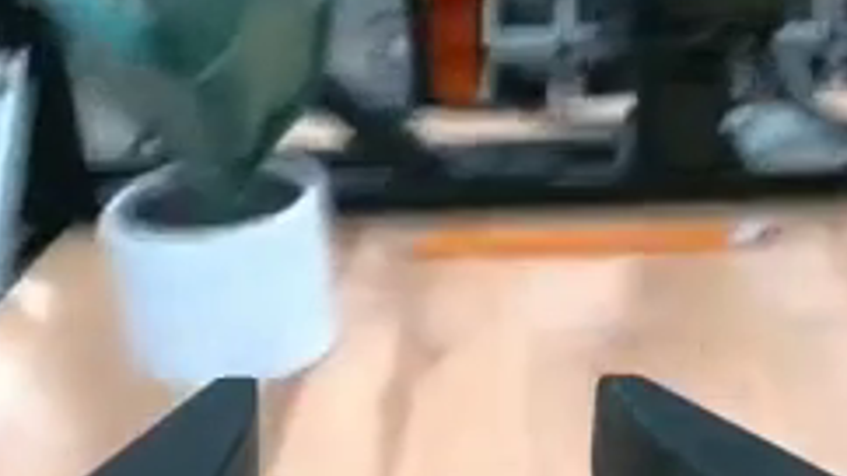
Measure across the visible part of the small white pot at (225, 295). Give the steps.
Physical size ~ 9.1 cm
Edge pixels: (117, 283), (330, 265)
Apparent size = sqrt((330 - 117)**2 + (283 - 265)**2) = 214 px
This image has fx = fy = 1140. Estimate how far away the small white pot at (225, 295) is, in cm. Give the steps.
Depth = focal length * physical size / apparent size = 1140 * 9.1 / 214 = 48.5 cm
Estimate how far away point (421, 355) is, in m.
0.50
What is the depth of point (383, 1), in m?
2.71
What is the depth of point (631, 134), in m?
0.62
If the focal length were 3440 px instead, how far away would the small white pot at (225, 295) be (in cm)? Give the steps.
Depth = focal length * physical size / apparent size = 3440 * 9.1 / 214 = 146.3 cm
